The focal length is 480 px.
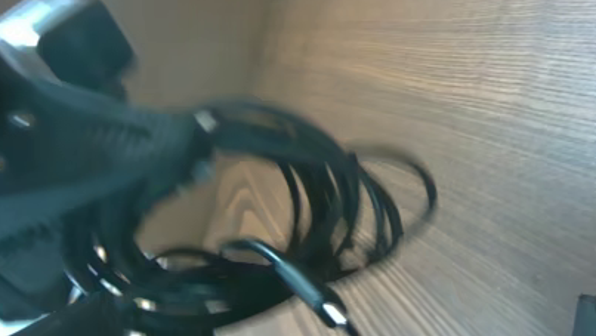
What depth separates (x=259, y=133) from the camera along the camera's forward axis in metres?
0.167

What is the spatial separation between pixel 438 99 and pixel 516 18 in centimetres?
8.0

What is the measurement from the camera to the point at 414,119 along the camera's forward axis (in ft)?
1.179

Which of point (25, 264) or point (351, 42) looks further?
point (351, 42)

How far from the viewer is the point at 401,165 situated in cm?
36.2

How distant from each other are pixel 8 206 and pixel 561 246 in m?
0.225

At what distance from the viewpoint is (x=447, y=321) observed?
0.932 feet

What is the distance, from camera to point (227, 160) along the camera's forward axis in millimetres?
891

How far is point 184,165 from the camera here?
0.536 ft

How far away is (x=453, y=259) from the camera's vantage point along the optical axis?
0.290 meters

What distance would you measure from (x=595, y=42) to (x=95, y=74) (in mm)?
247

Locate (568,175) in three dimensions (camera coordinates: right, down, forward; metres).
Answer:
(0.134, 0.004, 0.224)

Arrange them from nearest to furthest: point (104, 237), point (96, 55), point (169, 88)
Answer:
point (104, 237), point (96, 55), point (169, 88)

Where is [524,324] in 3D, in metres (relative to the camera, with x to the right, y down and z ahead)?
(0.114, 0.079, 0.232)

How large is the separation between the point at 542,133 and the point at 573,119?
0.063 feet

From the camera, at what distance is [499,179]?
0.266m

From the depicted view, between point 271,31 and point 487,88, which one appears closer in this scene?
point 487,88

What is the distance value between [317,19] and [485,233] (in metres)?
0.415

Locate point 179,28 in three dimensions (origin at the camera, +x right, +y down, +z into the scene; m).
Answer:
(-0.195, -0.234, 0.818)

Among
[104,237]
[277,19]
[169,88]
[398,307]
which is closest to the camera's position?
[104,237]

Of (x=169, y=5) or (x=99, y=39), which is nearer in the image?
(x=99, y=39)

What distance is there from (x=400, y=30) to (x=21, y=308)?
0.335m

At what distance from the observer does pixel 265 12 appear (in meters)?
0.846
